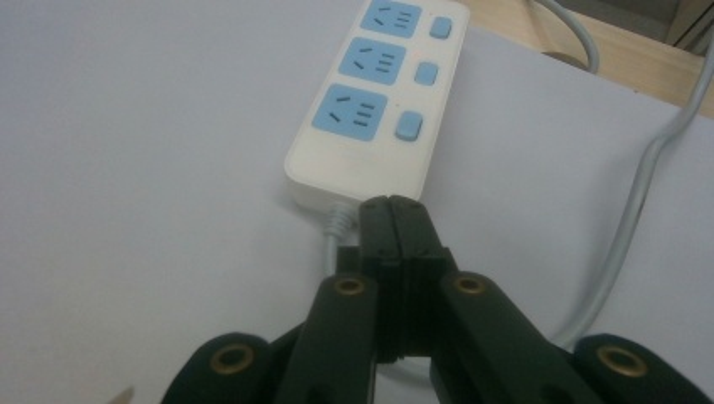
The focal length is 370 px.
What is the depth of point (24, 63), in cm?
25.5
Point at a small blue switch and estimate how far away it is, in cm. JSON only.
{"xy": [410, 120], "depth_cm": 19.6}
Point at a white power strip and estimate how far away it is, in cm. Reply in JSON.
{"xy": [357, 159], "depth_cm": 18.6}
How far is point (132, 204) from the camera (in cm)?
20.4
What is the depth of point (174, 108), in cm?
23.7
